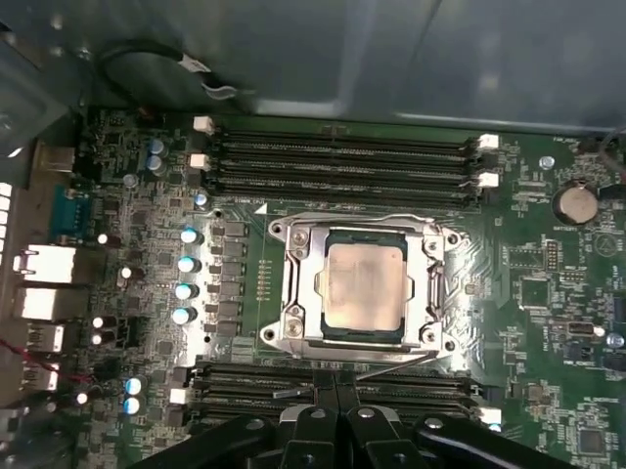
Query: Roughly how much farther back than the spot at (158, 56) is the cpu cover located at (292, 293), in m? No need to be exact. Number only.
Result: 0.03
Query: How far does the spot at (543, 154) lie from the point of view of this shot, in m? No need to be exact. Number only.
Result: 0.21
Query: How far does the spot at (89, 355) lie from the point of view of this shot, in m? No need to be exact. Number only.
Result: 0.20
